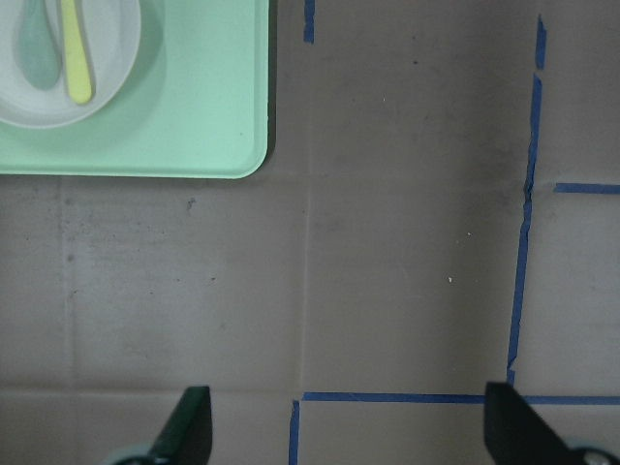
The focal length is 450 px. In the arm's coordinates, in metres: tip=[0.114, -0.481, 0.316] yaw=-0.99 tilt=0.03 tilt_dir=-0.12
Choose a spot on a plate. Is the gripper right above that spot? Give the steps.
Plate: at (110, 21)
Spot straight below the gripper: (318, 266)
Gap right in the image ≈ -0.201 m
Gap up in the image ≈ 0.249 m
Image right, in the arm's axes = (cos(yaw), sin(yaw)) = (cos(-0.99), sin(-0.99)) = (0.549, -0.836)
Image up, in the arm's axes = (-sin(yaw), cos(yaw)) = (0.836, 0.549)
Move = gap right * image right + gap up * image up = -0.201 * (0.549, -0.836) + 0.249 * (0.836, 0.549) = (0.098, 0.305) m
New position = tip + move = (0.114, -0.481) + (0.098, 0.305) = (0.212, -0.176) m
Distance to move = sqrt(0.098^2 + 0.305^2) = 0.320 m
Lined up (within 0.02 m)? 0.320 >= 0.02, so no
